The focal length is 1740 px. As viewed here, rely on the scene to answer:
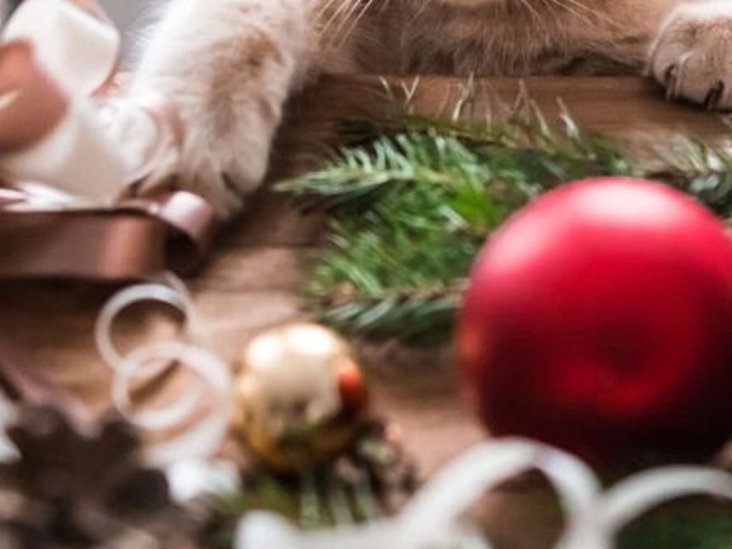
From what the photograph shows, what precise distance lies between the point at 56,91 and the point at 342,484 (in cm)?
19

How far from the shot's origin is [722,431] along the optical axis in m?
0.50

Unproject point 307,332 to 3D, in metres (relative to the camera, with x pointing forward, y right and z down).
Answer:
(0.51, -0.02, 0.02)

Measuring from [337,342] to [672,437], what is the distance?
0.10 meters

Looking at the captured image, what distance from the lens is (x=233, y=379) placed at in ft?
1.87

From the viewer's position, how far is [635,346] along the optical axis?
0.48 meters

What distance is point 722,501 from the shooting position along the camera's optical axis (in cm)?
49

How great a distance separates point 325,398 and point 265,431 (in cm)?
2

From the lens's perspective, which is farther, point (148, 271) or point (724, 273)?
point (148, 271)

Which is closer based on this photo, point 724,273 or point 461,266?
point 724,273

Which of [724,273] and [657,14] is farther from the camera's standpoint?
[657,14]

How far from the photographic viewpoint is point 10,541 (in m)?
0.40

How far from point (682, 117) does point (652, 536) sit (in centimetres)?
39

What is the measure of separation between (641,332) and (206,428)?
0.12 meters

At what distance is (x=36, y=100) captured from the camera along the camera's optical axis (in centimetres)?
62

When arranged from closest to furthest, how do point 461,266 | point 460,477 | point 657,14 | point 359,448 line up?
point 460,477
point 359,448
point 461,266
point 657,14

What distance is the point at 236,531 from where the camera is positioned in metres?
0.48

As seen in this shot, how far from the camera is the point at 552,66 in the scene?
39.2 inches

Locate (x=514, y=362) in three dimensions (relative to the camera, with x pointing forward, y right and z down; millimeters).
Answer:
(487, 41, 25)

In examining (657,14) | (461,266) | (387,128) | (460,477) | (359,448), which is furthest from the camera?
(657,14)

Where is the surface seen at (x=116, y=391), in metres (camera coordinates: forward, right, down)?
(0.56, -0.08, 0.04)

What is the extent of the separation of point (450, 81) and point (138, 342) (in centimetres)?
28

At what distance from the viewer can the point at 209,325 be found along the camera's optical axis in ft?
2.04
